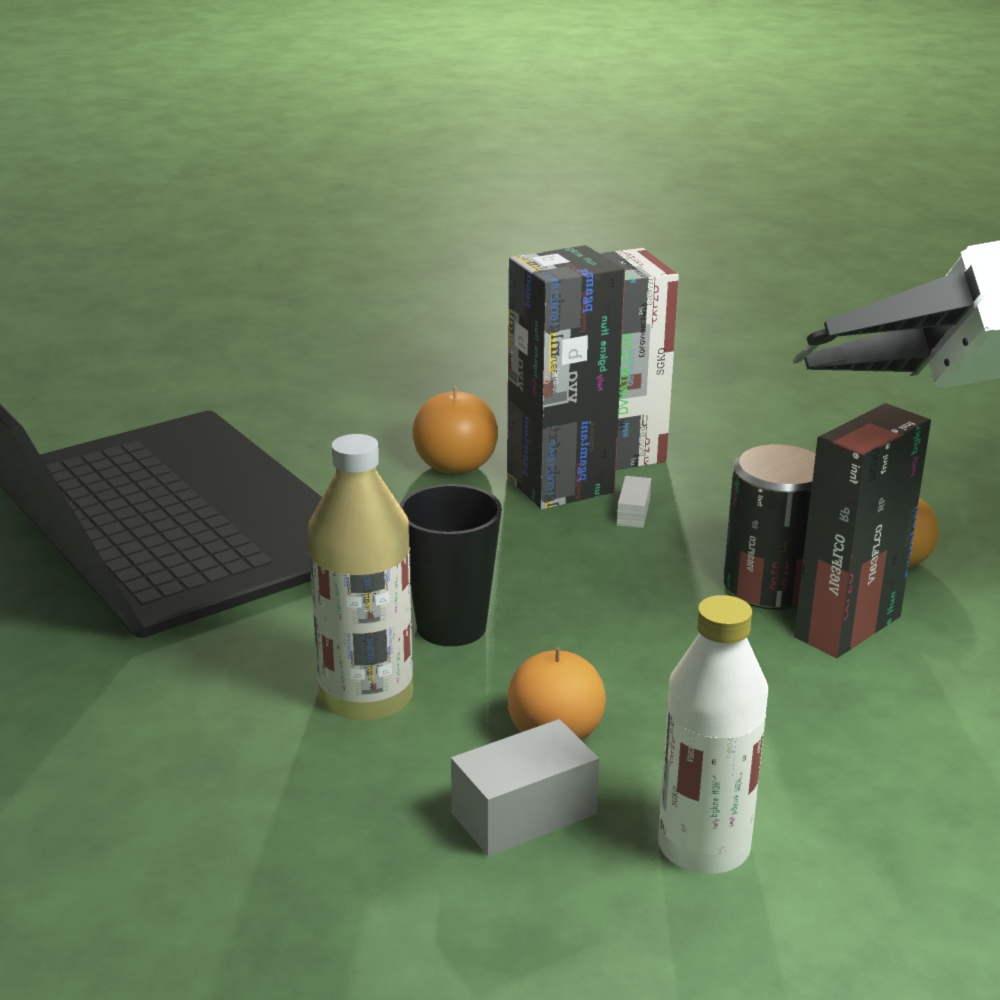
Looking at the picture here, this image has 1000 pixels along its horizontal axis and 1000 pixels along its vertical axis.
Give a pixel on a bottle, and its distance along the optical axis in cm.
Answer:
(713, 743), 87.0 cm

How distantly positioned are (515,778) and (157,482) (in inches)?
21.29

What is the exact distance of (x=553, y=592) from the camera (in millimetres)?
1197

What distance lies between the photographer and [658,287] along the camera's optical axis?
1.309 meters

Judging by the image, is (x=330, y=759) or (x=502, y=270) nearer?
(x=330, y=759)

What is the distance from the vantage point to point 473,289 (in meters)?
1.788

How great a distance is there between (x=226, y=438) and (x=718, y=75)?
166.0cm

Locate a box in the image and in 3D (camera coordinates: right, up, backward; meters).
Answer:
[564, 374], at (0.054, 0.104, -1.263)

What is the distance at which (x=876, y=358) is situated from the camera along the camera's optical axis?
95.2cm

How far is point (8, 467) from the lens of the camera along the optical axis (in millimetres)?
1180

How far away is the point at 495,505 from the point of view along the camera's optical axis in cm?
111.3

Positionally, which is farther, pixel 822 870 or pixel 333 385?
pixel 333 385

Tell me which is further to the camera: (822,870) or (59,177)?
(59,177)

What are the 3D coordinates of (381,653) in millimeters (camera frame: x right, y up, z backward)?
(-80, -104, -1027)

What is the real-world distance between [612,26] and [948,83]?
0.749 m

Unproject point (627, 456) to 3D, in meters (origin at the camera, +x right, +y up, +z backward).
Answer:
(0.116, 0.039, -1.379)

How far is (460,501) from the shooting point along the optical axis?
44.79 inches

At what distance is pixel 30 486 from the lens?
1.123 metres

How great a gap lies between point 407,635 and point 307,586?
7.29 inches
